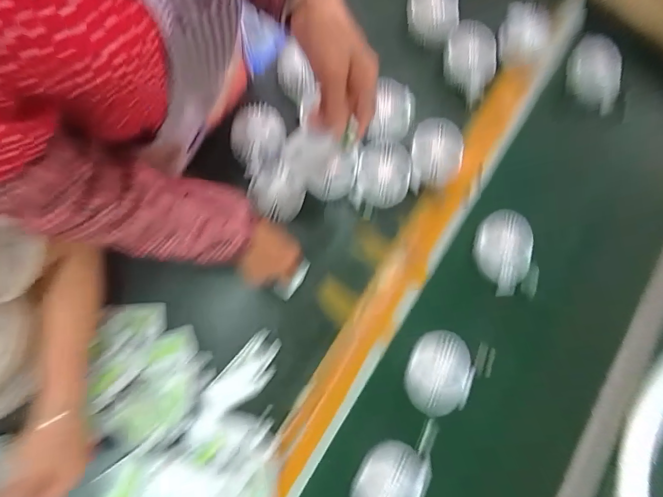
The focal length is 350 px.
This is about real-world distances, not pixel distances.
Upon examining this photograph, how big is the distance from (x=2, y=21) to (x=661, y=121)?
1.188 metres

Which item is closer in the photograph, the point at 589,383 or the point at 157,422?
the point at 157,422

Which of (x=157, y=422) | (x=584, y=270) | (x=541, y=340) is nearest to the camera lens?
(x=157, y=422)

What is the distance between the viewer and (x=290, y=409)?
0.539 meters

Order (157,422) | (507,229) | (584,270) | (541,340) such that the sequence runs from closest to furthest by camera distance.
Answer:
(157,422)
(507,229)
(541,340)
(584,270)

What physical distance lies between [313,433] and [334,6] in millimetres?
538

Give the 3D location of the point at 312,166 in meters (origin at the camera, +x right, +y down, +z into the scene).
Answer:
(-0.030, -0.131, 0.565)

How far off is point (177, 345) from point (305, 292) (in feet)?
0.686

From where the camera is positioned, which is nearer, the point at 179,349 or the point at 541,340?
the point at 179,349

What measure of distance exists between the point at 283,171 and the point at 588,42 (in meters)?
0.713

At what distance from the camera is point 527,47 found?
2.321 ft

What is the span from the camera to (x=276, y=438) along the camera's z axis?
0.520 meters

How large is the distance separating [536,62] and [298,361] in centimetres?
73.8

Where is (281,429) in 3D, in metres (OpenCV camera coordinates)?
(-0.075, 0.269, 0.525)

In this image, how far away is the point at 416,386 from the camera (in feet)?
1.776

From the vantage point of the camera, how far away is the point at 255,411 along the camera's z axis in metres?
0.530

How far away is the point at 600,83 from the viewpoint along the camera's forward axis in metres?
0.711

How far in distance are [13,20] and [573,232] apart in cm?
102.6

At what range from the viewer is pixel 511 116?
2.123ft

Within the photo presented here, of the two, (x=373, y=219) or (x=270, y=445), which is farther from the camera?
(x=373, y=219)

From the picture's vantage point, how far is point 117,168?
1.143ft

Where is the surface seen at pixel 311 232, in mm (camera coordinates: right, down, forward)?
(-35, -28, 607)

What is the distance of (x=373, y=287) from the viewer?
0.596 meters
